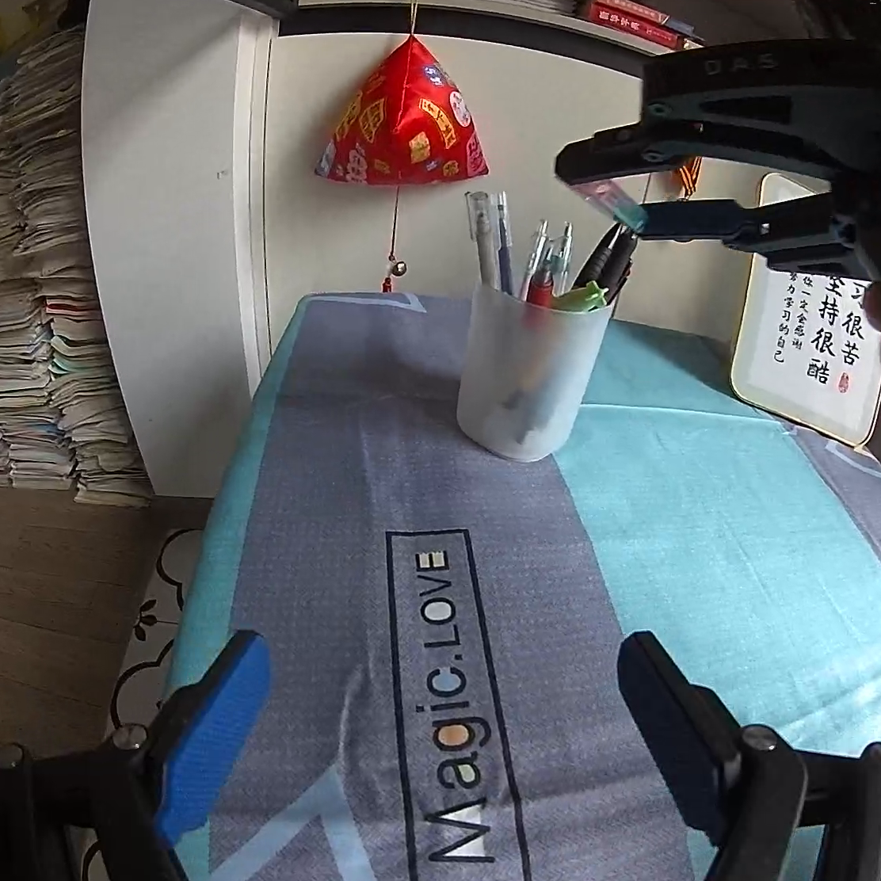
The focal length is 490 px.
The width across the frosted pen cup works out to 6.8 cm.
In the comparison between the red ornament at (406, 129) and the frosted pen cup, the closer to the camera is the frosted pen cup.
